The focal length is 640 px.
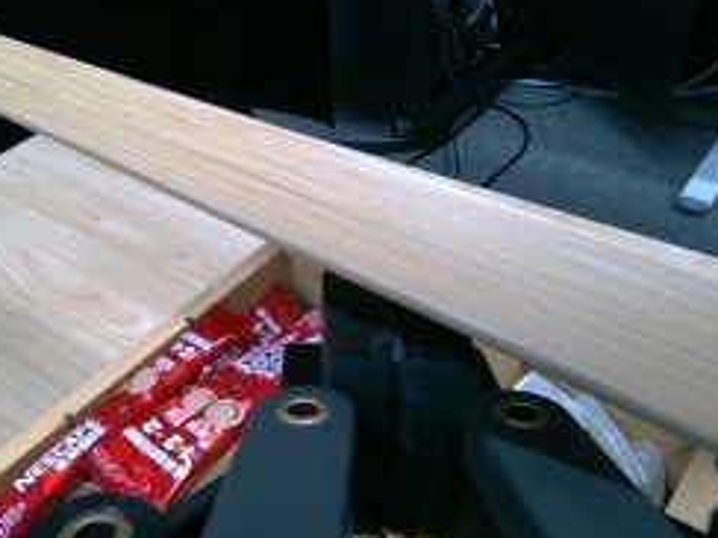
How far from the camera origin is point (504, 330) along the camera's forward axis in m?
0.070

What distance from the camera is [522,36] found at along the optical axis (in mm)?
1916

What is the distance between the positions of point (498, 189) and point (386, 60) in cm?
42.5

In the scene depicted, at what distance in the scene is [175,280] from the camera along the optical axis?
43.6cm

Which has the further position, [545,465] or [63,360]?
[63,360]

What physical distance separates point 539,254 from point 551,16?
2019 millimetres

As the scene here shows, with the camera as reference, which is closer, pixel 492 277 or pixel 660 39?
pixel 492 277

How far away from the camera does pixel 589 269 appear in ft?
0.219

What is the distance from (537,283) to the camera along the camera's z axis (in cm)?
6.9

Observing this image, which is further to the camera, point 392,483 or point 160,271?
point 160,271

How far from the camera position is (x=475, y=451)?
71 mm

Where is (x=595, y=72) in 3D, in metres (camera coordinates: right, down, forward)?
(0.631, -0.527, 1.764)

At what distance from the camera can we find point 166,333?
0.294 m

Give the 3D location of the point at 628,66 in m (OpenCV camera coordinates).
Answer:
(0.664, -0.502, 1.635)

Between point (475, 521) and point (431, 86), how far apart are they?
1.667 m

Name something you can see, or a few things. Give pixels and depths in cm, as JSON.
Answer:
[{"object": "lid", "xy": [466, 251], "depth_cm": 7.3}]

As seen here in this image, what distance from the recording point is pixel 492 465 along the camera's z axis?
67 millimetres

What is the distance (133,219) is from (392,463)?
45.6 centimetres
